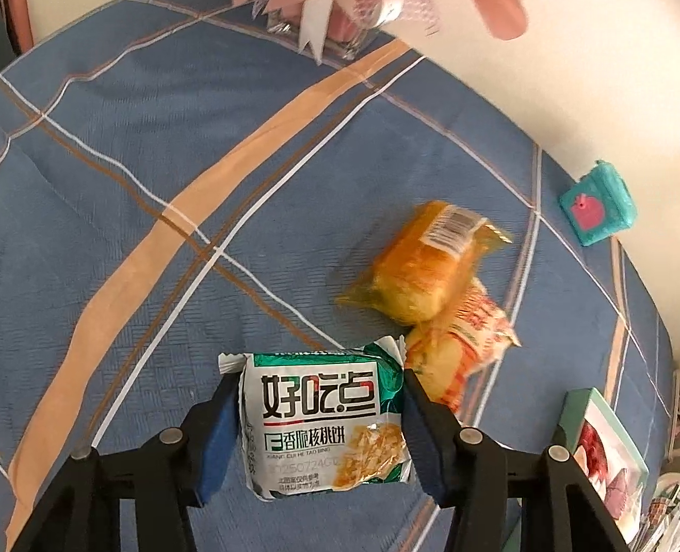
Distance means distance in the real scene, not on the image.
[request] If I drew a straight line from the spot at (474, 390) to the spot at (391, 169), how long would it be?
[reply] 0.172 metres
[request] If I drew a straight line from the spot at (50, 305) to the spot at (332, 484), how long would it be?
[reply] 0.177 metres
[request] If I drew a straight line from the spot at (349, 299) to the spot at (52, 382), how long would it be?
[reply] 0.181 metres
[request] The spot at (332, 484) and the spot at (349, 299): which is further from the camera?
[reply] the spot at (349, 299)
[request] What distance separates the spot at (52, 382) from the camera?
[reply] 0.112 metres
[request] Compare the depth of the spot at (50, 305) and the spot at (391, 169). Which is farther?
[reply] the spot at (391, 169)
